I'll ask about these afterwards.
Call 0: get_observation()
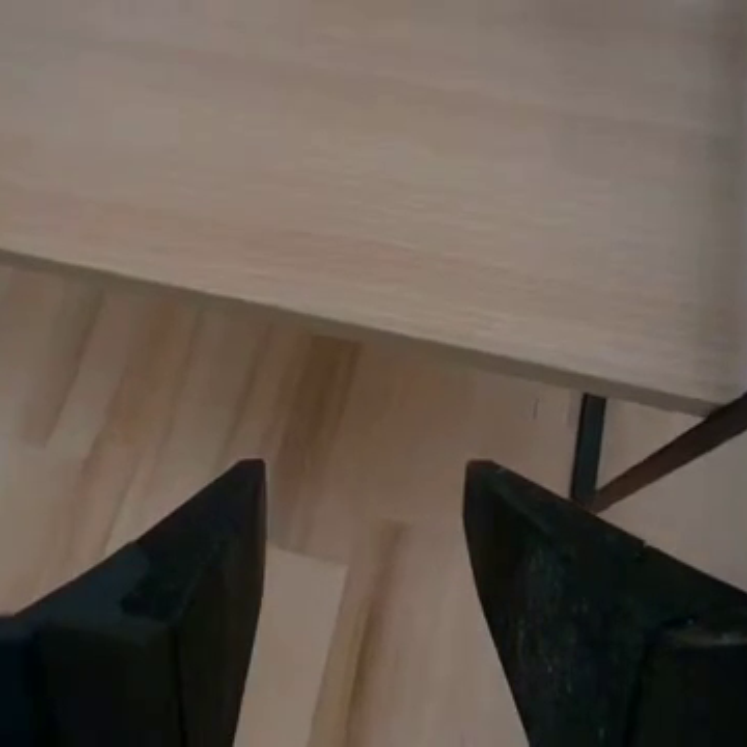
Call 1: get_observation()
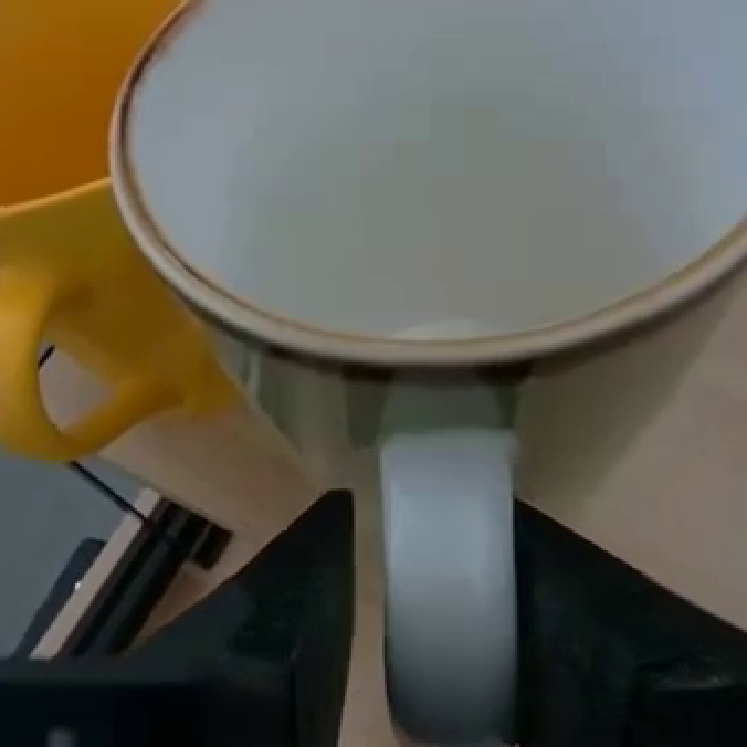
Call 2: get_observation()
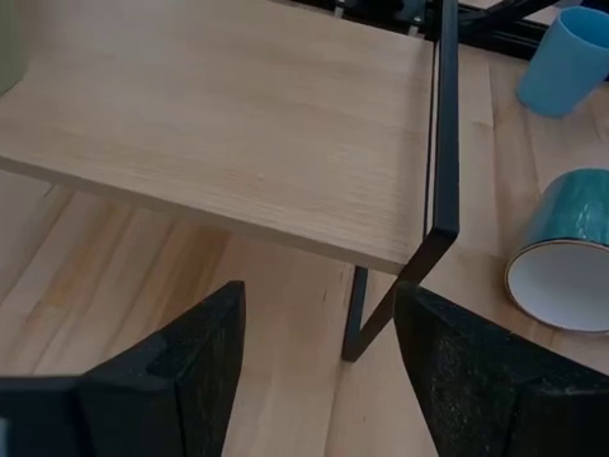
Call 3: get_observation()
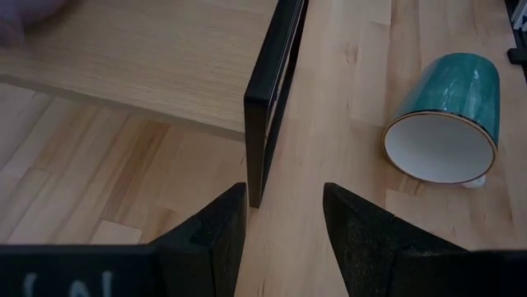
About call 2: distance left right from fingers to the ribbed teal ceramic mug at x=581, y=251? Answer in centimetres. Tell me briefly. 20.1 cm to the right, more or less.
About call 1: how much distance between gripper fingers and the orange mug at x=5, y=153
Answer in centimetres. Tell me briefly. It measures 14.0 cm.
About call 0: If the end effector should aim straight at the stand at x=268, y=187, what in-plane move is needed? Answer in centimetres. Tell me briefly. The move is 2.6 cm to the left and 4.0 cm up.
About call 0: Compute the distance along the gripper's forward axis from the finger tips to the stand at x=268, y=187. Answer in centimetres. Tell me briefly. Looks like 12.7 cm.
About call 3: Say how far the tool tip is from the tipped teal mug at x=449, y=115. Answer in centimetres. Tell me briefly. That's about 19.2 cm.
